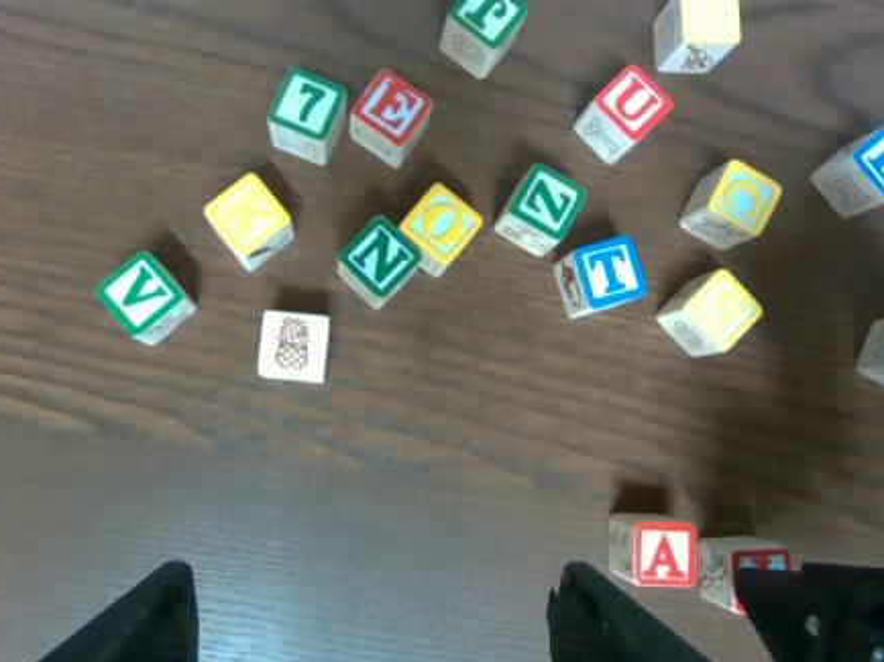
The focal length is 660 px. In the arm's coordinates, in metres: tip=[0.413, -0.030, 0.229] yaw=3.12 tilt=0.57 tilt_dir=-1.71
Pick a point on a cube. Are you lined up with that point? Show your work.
Cube: pixel (630, 108)
Going straight down, the gripper lands at: (328, 488)
Error right in the image ≈ 0.143 m
Error up in the image ≈ 0.186 m
Image right, in the arm's axes = (cos(yaw), sin(yaw)) = (cos(3.12), sin(3.12)) = (-1.000, 0.022)
Image up, in the arm's axes = (-sin(yaw), cos(yaw)) = (-0.022, -1.000)
Move = error right × image right + error up × image up = 0.143 × (-1.000, 0.022) + 0.186 × (-0.022, -1.000) = (-0.147, -0.183) m
New position = tip + move = (0.413, -0.030) + (-0.147, -0.183) = (0.266, -0.213) m
Length of the move = √((-0.147)² + (-0.183)²) = 0.235 m
Lined up (within 0.02 m)? 0.235 ≥ 0.02, so no
